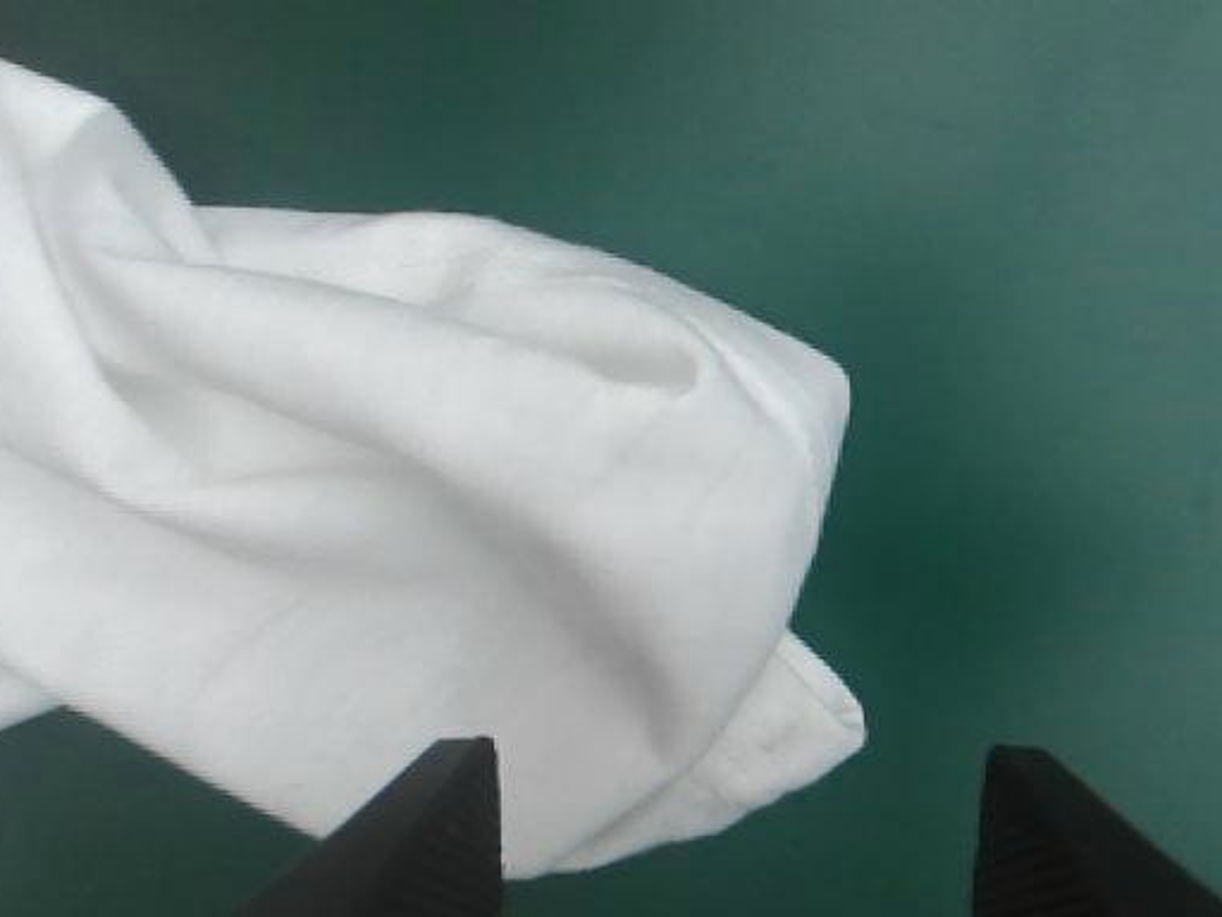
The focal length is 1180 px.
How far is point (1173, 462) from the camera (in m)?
0.17
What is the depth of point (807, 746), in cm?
17.9
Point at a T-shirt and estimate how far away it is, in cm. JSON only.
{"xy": [395, 502], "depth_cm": 16.2}
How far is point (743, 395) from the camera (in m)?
0.15
